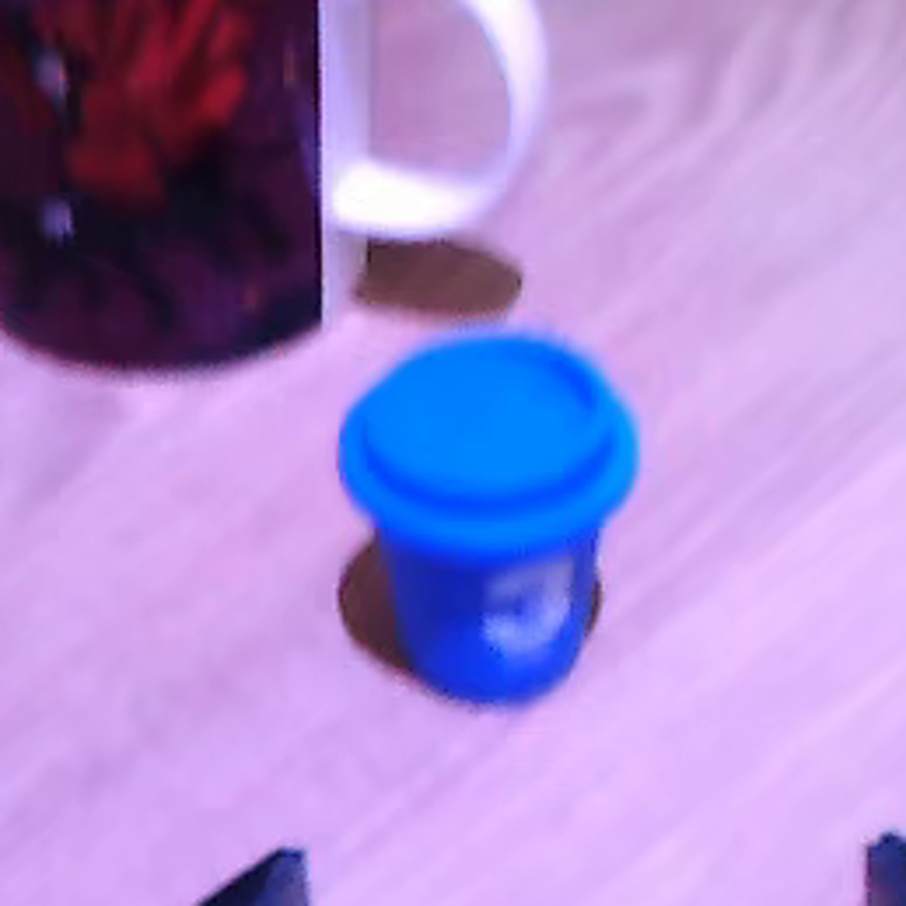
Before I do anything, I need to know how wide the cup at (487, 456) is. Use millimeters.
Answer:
Looks like 33 millimeters.
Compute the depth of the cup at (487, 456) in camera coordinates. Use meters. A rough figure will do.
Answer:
Looks like 0.19 meters.
